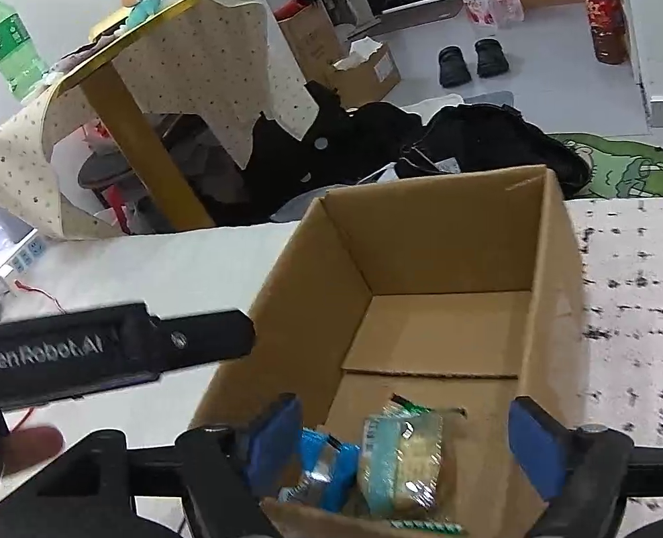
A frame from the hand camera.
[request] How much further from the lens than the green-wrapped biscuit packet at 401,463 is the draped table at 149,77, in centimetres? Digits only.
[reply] 87.2
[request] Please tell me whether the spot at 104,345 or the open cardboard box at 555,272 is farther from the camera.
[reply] open cardboard box at 555,272
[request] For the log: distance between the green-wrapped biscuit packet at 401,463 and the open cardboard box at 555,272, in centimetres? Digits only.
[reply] 12.4
